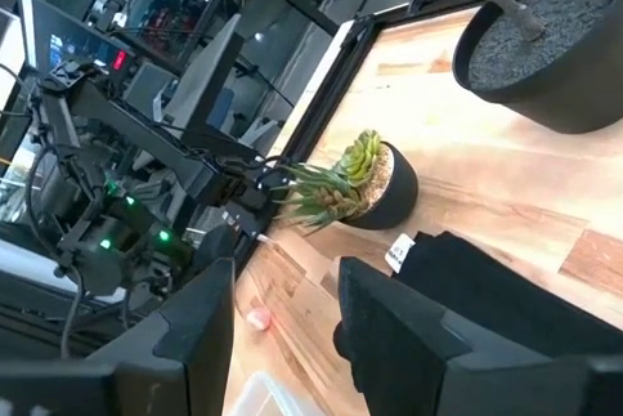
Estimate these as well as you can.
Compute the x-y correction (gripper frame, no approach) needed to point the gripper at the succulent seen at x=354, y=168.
100 millimeters to the right / 70 millimeters down.
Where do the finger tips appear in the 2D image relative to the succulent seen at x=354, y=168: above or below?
Below.
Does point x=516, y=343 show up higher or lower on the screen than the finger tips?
Lower.
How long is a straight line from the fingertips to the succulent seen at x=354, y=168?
369 millimeters.
